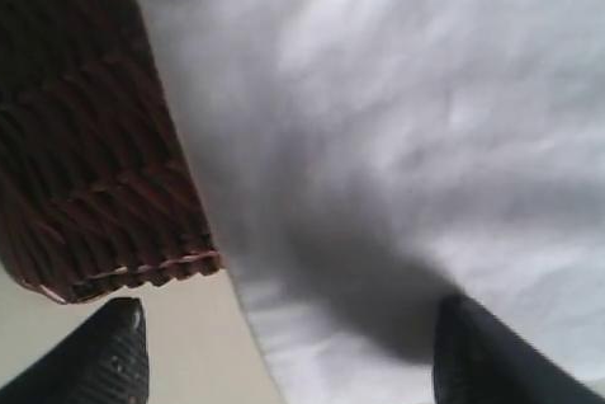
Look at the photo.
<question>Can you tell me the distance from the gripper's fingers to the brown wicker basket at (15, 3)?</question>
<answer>172 mm.</answer>
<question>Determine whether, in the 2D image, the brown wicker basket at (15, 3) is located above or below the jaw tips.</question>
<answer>Above.</answer>
